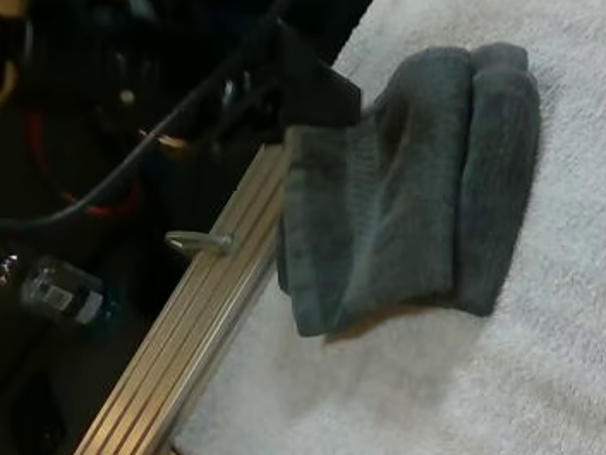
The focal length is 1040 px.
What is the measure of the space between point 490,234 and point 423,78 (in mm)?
110

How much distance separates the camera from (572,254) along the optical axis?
0.516 m

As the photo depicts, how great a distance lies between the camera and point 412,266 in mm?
580

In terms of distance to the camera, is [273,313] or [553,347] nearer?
[553,347]

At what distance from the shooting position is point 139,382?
77.3cm

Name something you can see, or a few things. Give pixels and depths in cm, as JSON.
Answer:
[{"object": "towel", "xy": [416, 189], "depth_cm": 59.9}, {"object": "metal rail", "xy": [201, 327], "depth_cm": 74.3}]

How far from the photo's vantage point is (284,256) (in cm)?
65.7

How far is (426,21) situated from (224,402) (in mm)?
284

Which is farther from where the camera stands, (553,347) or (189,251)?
(189,251)

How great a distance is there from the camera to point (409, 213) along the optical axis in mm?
594

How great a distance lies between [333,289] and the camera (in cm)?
63.2

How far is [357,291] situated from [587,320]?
0.531 ft

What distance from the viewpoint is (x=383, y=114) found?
0.648m

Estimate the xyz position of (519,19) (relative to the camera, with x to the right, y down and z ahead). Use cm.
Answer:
(12.8, -12.3, 62.3)

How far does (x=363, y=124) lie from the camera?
26.35 inches

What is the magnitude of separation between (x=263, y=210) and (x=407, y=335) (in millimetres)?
203

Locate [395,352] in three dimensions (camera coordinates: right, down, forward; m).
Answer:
(0.052, 0.071, 0.583)
